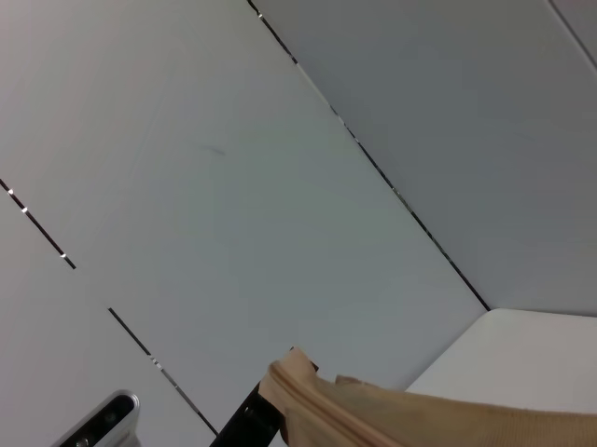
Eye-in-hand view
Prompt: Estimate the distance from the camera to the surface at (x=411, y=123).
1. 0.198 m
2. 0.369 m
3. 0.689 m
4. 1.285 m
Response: 3

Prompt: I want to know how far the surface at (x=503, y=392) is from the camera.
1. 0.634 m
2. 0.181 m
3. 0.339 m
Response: 1

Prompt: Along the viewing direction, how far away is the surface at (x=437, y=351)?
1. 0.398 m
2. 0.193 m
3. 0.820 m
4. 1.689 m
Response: 3

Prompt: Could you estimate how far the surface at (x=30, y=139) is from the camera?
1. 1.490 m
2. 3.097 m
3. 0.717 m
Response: 3

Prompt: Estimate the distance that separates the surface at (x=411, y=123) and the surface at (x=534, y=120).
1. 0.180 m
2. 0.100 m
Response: 1

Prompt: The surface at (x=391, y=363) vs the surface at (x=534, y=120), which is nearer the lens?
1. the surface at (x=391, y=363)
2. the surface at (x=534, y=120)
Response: 2

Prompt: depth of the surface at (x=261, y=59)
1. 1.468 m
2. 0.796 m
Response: 2

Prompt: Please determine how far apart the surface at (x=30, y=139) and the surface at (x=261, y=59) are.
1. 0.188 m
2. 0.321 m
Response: 2

